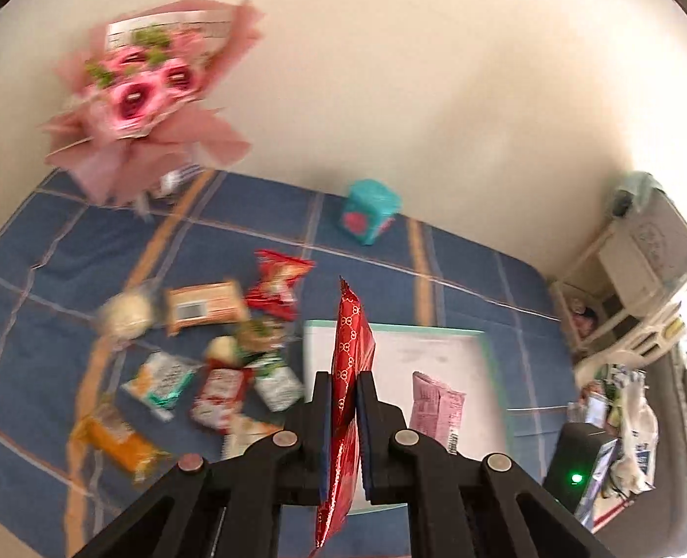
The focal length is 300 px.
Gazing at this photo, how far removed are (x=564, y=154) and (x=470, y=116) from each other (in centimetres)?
22.0

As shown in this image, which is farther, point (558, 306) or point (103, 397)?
point (558, 306)

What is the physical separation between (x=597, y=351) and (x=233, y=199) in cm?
88.3

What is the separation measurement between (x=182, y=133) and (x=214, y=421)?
32.2 centimetres

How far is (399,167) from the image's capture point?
0.53 metres

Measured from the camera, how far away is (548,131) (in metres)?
0.42

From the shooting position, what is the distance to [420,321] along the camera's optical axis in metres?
0.44

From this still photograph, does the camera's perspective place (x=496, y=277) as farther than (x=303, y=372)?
Yes

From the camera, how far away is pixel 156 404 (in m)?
0.24

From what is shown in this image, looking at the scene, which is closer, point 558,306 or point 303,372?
point 303,372

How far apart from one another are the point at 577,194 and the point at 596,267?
0.871 ft

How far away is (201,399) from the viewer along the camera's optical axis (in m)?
0.26

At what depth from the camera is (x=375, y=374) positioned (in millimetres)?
361

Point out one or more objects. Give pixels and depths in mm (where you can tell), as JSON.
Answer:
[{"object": "long red snack packet", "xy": [349, 359], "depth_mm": 108}, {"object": "tray", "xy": [460, 367], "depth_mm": 403}, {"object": "pink packet", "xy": [437, 408], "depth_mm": 232}, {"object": "green light", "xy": [577, 479]}, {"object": "pink flower bouquet", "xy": [145, 94], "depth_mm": 263}, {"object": "teal box", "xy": [369, 209], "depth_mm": 462}]

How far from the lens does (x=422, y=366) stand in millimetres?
386

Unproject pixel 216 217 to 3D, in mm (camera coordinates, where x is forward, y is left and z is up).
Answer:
(453, 204, 102)

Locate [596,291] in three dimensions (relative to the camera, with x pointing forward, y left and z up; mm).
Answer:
(683, -772, -18)

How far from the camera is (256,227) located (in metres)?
0.46
